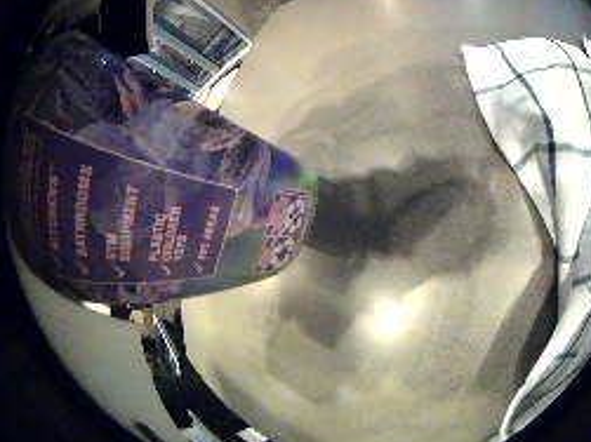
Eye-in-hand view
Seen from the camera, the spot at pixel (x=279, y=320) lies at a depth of 6.1 inches.
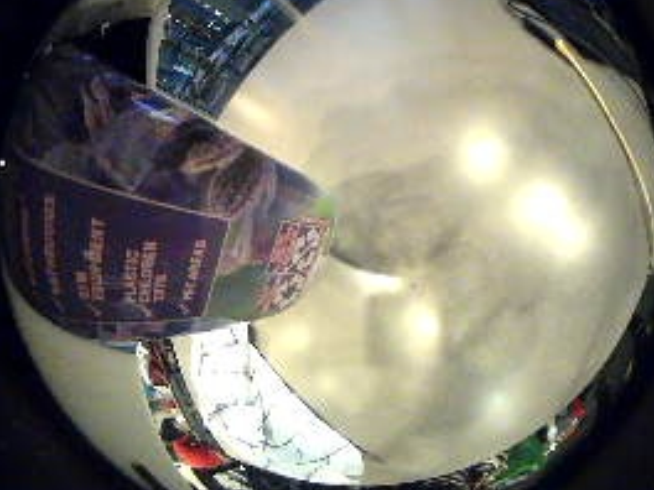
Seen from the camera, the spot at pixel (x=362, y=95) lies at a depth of 7.3 inches.
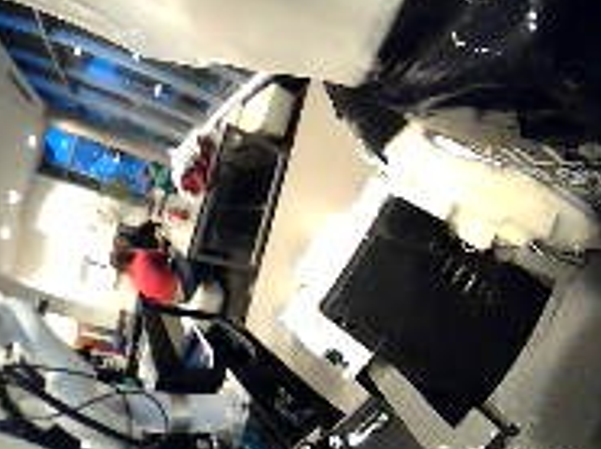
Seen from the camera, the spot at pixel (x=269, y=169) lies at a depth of 89.5 inches.
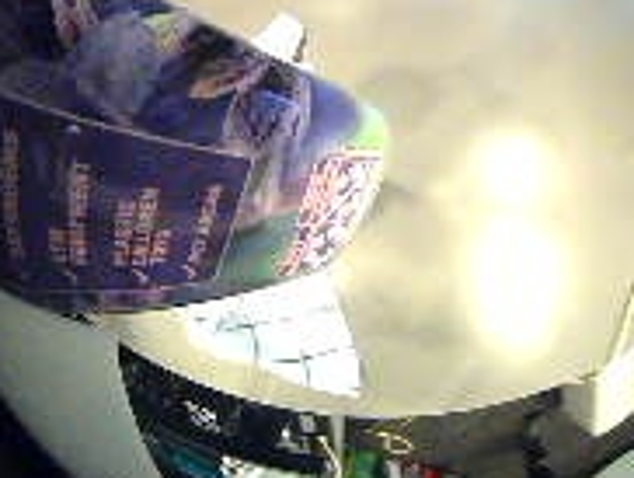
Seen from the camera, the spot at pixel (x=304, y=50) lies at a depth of 12.1 inches.
